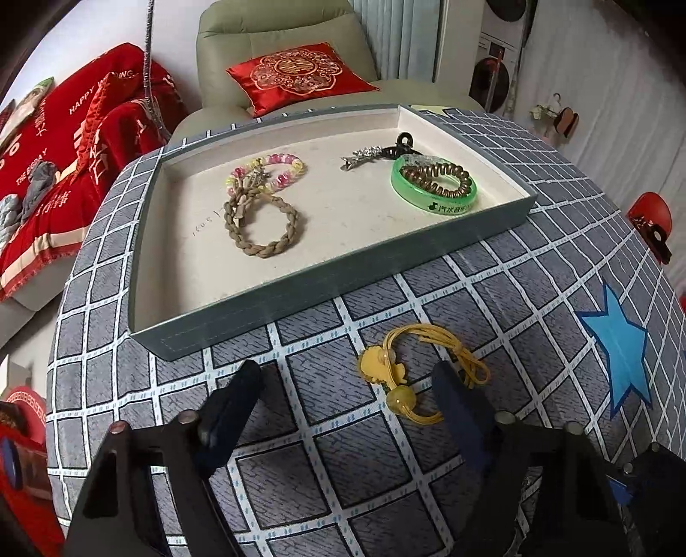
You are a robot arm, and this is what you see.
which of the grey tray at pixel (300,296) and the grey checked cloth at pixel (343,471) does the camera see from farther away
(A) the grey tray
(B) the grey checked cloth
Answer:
A
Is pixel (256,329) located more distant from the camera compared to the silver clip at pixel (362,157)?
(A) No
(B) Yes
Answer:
A
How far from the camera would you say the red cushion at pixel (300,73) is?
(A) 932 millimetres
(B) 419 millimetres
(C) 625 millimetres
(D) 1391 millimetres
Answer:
C
